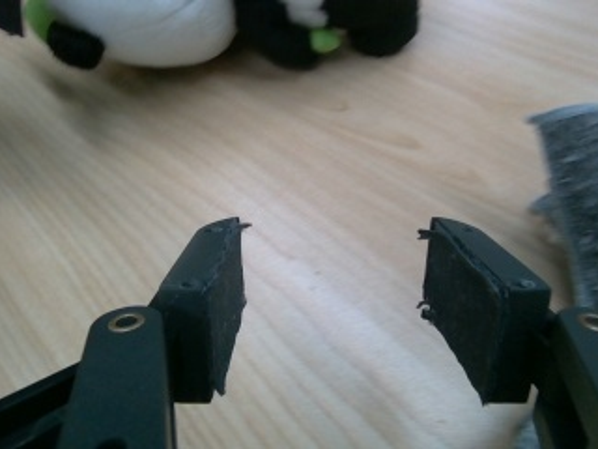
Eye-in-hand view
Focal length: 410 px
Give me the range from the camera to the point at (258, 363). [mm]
160 millimeters from the camera.
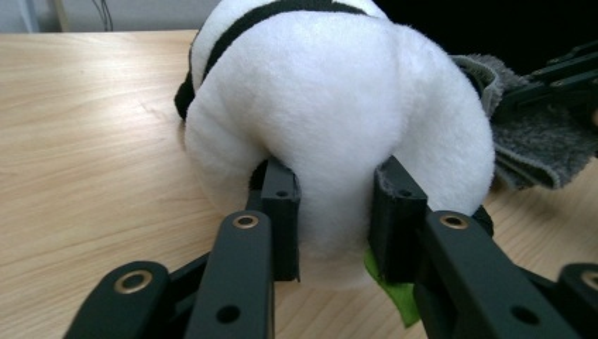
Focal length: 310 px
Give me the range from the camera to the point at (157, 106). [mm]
267 millimeters from the camera.
